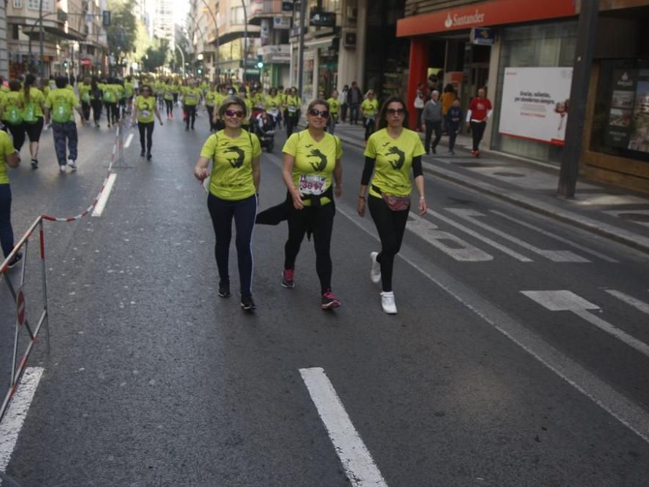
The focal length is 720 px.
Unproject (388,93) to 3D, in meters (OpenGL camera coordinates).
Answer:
(3.14, 7.31, -35.21)

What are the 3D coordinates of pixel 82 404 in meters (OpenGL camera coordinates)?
(-1.48, -0.98, -4.38)

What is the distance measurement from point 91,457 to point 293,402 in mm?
1277

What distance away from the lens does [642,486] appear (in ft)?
12.2

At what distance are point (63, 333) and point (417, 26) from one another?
76.7 feet

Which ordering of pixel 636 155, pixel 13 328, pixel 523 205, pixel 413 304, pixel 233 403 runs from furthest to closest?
pixel 636 155 → pixel 523 205 → pixel 413 304 → pixel 13 328 → pixel 233 403

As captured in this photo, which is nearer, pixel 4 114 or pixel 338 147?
pixel 338 147

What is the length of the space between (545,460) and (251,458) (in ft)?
5.24

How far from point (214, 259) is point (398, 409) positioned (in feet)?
13.3

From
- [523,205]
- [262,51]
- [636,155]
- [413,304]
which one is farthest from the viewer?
[262,51]

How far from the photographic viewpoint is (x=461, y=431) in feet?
13.9

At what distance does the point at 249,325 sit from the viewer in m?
5.93

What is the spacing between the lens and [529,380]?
5068 mm

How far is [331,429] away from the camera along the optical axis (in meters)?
4.16

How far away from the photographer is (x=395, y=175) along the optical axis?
252 inches

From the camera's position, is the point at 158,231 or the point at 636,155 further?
the point at 636,155

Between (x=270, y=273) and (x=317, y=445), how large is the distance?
374 cm

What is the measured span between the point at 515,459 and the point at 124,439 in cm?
215

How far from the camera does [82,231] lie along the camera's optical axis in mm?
9058

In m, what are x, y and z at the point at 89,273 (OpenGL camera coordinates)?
(-2.37, -0.30, -7.24)

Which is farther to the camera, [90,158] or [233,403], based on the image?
[90,158]

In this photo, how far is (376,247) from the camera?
9098mm

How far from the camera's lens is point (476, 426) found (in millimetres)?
4311
